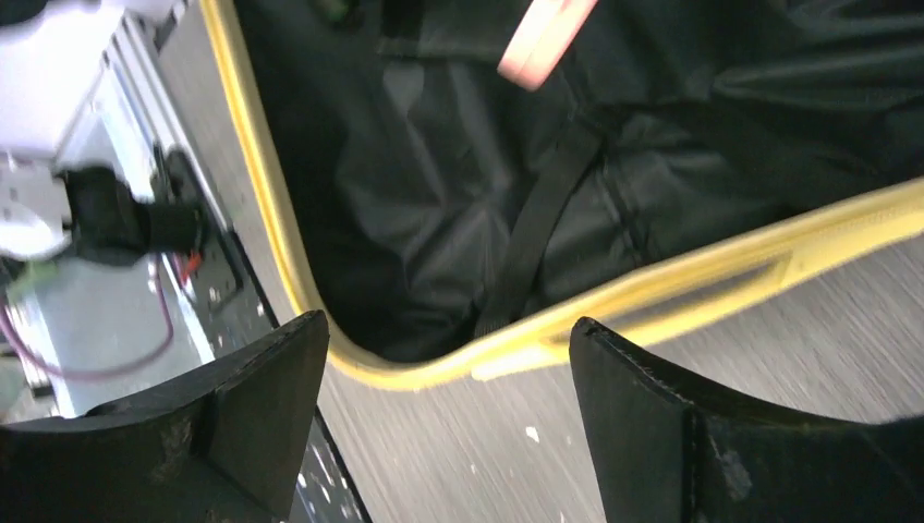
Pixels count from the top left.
How far forward until the jaws are level with the luggage seen at (636, 195), in cm?
=> 12.2 cm
Side offset from my fingertips to the luggage seen at (636, 195), in cm?
=> right by 10.7 cm
